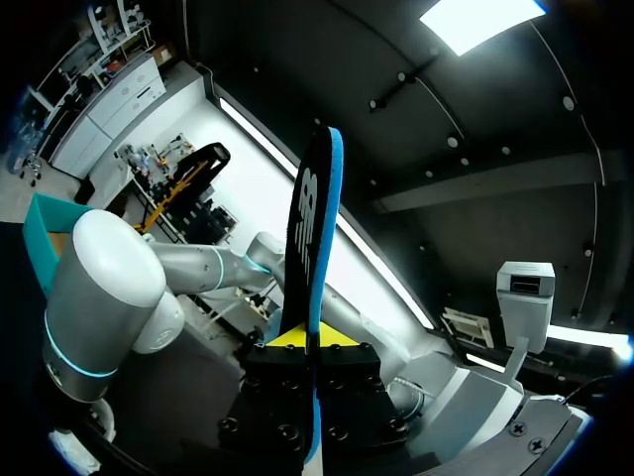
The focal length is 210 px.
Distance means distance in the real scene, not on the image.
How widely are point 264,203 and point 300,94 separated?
1.829 m

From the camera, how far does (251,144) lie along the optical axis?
3.057m

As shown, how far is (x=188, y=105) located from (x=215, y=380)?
3.951 m

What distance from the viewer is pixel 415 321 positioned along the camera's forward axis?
158.30 inches

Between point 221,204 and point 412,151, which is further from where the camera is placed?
point 221,204

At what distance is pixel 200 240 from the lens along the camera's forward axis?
7.932 ft

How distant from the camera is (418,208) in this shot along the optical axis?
2.885m

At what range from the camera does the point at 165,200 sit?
201.6cm

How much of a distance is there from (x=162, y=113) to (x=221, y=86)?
1041mm

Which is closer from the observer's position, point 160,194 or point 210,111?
point 160,194

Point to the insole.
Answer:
[315,228]

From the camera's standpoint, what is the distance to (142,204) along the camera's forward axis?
2.326m

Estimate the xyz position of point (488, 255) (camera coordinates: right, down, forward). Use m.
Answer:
(2.443, 0.171, 2.205)

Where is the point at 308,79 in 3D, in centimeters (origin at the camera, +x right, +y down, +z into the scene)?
(-9.7, -229.1, 228.9)

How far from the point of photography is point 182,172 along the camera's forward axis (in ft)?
6.433

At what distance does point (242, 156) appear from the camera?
2992 mm

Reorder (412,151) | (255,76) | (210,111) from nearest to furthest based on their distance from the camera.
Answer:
(412,151) → (255,76) → (210,111)

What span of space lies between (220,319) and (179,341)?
2560mm
